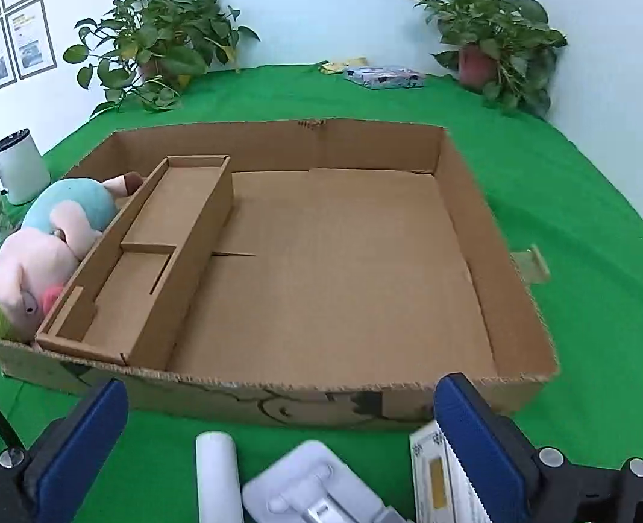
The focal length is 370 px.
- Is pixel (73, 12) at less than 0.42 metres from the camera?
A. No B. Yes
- A. No
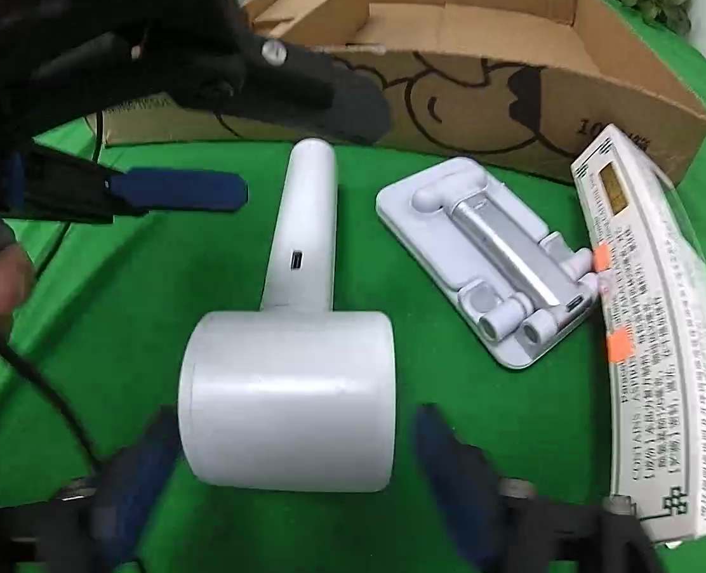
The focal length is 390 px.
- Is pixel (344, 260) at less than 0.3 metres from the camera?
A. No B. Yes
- B. Yes
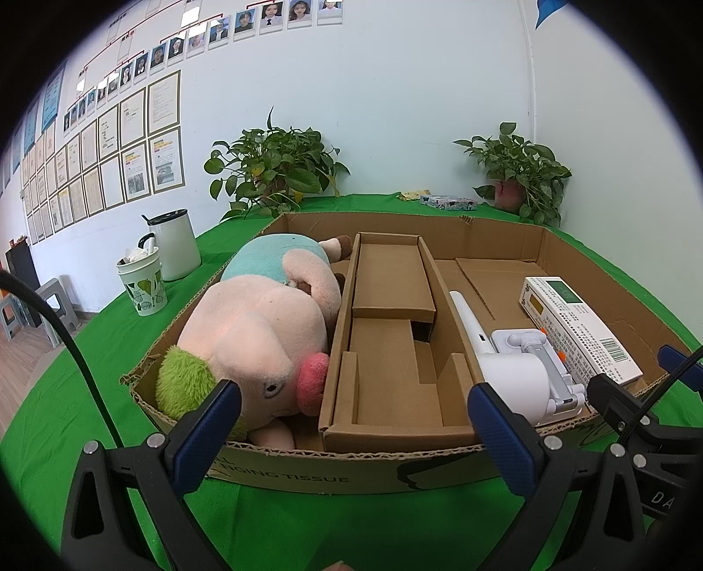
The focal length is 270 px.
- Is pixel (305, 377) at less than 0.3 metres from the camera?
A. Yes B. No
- A. Yes
